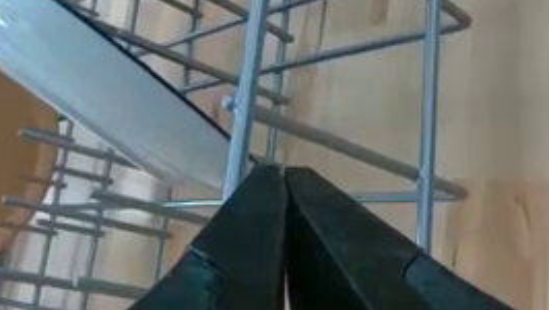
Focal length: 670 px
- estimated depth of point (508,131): 28.2 centimeters
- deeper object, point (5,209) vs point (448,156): point (5,209)
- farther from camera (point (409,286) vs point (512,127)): point (512,127)
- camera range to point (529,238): 26.7 centimeters
